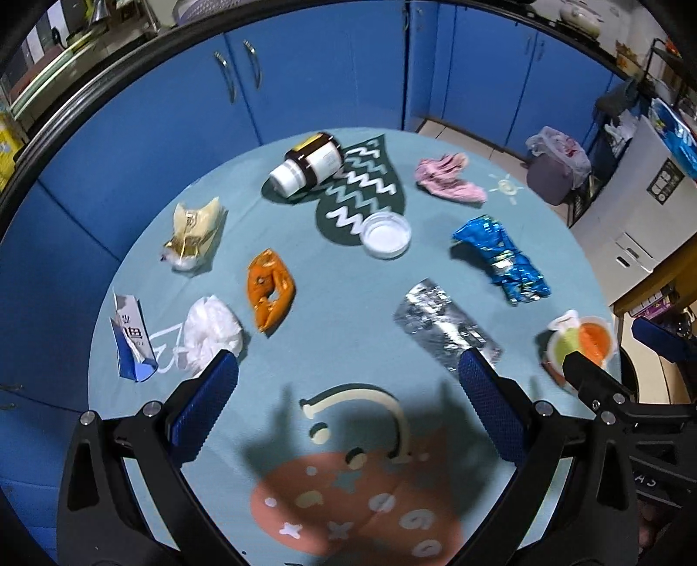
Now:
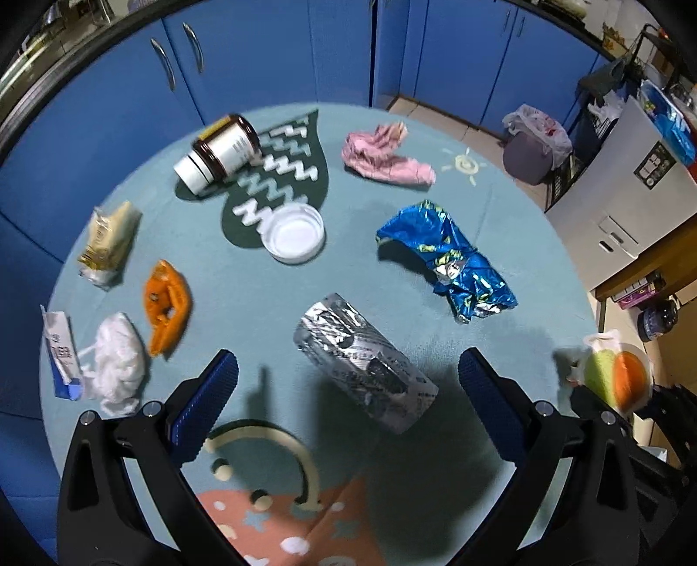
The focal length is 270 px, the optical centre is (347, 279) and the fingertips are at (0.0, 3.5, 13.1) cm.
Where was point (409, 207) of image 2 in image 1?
[474, 219]
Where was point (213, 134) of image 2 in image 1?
[306, 147]
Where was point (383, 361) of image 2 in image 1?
[466, 326]
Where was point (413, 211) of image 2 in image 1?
[476, 222]
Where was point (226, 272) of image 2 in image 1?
[324, 263]
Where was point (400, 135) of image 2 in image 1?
[463, 163]
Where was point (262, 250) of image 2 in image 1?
[357, 247]
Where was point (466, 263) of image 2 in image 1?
[515, 261]
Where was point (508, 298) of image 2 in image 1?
[544, 287]
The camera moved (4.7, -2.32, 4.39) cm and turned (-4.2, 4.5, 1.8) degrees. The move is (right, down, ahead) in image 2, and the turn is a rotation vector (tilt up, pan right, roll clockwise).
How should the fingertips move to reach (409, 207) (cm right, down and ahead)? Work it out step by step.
Match in image 1: (474, 219)
Lens distortion: too large to triangulate
Depth ≈ 15.4 cm
Right of the camera ≈ 3.7 cm
Down from the camera ≈ -4.3 cm
From the fingertips = (right, down, depth) − fingertips = (3.7, -4.3, 15.4) − (0.0, 3.5, 13.1) = (3.7, -7.8, 2.3) cm
If I closed now, would that point be between the fingertips? no
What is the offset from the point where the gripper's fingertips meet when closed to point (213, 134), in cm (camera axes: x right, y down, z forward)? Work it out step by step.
Match in image 1: (306, 147)
Lens distortion: too large to triangulate
Depth ≈ 16.8 cm
Right of the camera ≈ -10.4 cm
Down from the camera ≈ -11.3 cm
From the fingertips = (right, down, depth) − fingertips = (-10.4, -11.3, 16.8) − (0.0, 3.5, 13.1) = (-10.4, -14.8, 3.7) cm
If I closed now, would that point be between the fingertips? no
